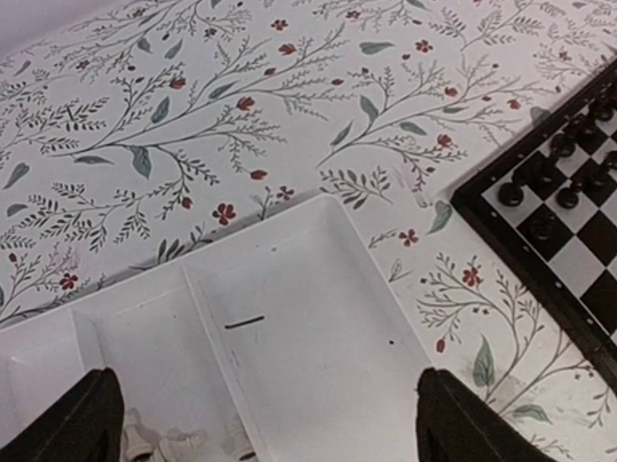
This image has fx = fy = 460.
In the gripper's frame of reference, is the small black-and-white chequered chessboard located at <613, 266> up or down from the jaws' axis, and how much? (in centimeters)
Move 7.2 centimeters down.
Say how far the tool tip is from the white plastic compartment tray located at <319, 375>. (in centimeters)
My estimate: 17.1 centimeters.
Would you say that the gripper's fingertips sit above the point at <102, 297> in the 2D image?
No.
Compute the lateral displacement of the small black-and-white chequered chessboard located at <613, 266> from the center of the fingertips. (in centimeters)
Something like 22.4 centimeters right.
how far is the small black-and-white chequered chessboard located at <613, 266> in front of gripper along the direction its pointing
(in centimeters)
12.0 centimeters or so.
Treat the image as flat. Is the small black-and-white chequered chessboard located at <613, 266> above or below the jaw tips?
In the image, the small black-and-white chequered chessboard located at <613, 266> is above the jaw tips.
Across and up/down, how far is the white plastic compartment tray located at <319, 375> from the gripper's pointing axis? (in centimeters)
Go 3.0 centimeters right and 12.9 centimeters down.
